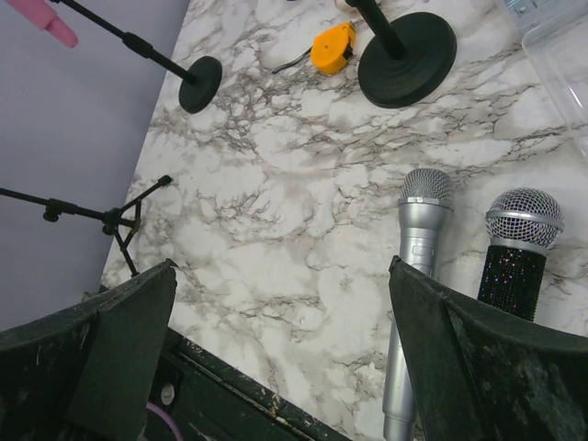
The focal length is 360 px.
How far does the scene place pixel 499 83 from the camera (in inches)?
13.18

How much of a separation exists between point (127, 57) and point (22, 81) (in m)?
0.21

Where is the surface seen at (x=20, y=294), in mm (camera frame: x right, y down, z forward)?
(-523, 136, 675)

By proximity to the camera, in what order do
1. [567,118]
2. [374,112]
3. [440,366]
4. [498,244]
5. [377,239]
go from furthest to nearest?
[374,112] > [377,239] > [567,118] > [498,244] > [440,366]

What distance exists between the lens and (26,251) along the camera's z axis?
670mm

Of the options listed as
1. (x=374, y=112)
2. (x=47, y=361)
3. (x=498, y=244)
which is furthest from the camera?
(x=374, y=112)

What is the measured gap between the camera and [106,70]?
2.407ft

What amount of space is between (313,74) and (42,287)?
652 millimetres

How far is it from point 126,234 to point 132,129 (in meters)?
0.24

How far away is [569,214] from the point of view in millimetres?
277

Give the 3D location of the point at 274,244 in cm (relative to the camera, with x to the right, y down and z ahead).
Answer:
(-2.8, 2.8, 46.1)

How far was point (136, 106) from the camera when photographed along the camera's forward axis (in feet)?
2.59

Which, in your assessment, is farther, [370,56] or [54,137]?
[54,137]

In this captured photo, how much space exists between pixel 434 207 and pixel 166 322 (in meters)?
0.24

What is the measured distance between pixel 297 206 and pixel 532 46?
0.938 feet

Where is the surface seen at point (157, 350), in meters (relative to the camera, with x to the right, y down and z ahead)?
(-0.049, 0.045, 0.126)

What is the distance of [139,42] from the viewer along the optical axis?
56.4cm

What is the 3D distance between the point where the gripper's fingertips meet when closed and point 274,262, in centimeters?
30.7

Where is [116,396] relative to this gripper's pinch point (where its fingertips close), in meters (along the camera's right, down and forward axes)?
(-0.043, 0.027, -0.053)

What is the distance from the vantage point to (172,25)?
82.6 centimetres

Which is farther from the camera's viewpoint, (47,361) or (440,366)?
(440,366)

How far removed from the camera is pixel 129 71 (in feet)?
2.52

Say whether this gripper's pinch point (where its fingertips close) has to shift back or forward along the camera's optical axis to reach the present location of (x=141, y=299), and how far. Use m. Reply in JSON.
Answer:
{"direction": "back", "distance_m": 0.036}

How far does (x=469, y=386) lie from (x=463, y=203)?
0.917 ft

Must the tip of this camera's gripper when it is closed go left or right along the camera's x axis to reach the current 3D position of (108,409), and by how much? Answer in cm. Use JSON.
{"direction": "left", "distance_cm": 4.3}

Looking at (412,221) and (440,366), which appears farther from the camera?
(412,221)

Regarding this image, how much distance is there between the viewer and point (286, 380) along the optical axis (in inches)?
15.77
